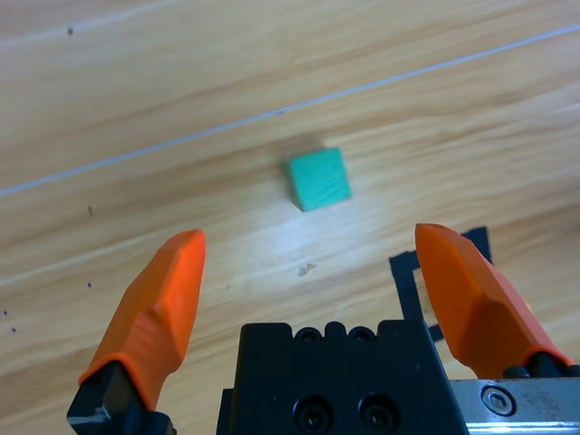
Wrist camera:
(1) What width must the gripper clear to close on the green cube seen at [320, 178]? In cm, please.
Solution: Approximately 4.6 centimetres.
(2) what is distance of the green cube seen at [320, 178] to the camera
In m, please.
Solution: Approximately 0.270 metres.
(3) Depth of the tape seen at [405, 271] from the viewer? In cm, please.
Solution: Approximately 33.9 centimetres.
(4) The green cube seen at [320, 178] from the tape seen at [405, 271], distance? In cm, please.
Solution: Approximately 13.7 centimetres.
